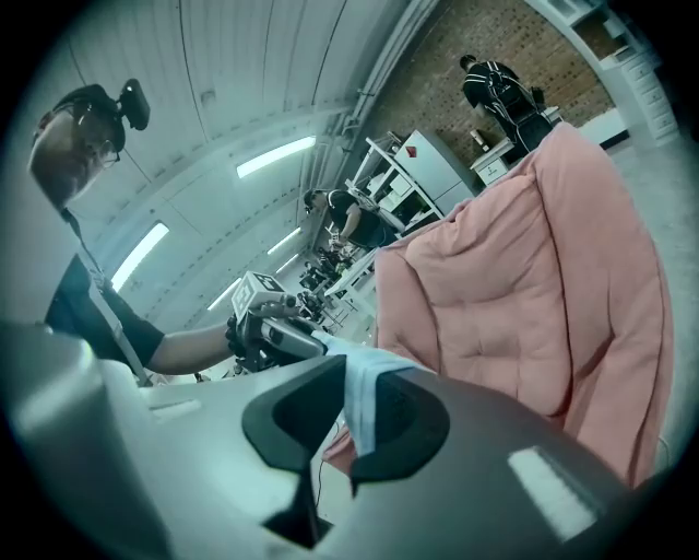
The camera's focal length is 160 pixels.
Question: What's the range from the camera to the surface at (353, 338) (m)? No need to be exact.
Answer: 2.21 m

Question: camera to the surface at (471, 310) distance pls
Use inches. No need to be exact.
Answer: 14 in

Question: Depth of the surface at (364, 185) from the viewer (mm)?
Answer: 2950 mm

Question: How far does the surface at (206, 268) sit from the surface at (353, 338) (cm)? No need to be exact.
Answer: 317 cm

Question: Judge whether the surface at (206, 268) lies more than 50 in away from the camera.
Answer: yes

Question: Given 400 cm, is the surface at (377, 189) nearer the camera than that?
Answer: yes

